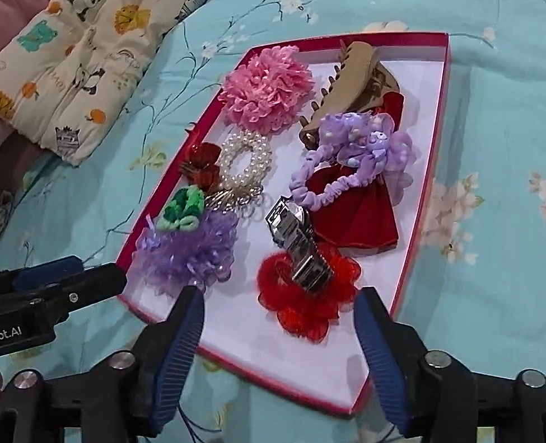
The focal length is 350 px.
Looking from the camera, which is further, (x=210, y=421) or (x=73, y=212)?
(x=73, y=212)

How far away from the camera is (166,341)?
0.300 feet

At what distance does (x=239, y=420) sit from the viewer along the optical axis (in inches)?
6.89

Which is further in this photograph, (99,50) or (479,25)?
(99,50)

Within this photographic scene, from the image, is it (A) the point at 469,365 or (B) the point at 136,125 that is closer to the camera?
(A) the point at 469,365

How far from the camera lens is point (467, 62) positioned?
0.238m

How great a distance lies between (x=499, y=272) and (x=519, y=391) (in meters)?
0.119

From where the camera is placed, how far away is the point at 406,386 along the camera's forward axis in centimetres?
7.2

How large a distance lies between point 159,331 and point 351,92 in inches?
8.22

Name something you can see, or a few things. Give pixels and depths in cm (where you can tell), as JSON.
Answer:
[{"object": "cartoon cushion", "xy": [84, 45], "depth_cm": 45.3}, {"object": "silver watch", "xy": [300, 246]}, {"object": "red scrunchie", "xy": [306, 296], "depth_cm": 18.6}, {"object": "red-rimmed tray", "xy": [429, 134]}]

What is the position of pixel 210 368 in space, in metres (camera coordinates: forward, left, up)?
(0.202, 0.039, -0.094)

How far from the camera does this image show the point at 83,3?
42.9 centimetres

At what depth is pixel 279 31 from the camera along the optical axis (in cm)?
36.0

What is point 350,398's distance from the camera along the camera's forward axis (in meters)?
0.165

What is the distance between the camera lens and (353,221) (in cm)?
20.4

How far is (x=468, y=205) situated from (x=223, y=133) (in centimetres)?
23.1

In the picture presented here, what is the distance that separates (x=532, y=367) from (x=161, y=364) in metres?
0.171

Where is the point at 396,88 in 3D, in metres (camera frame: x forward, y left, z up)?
(0.244, -0.097, 0.104)
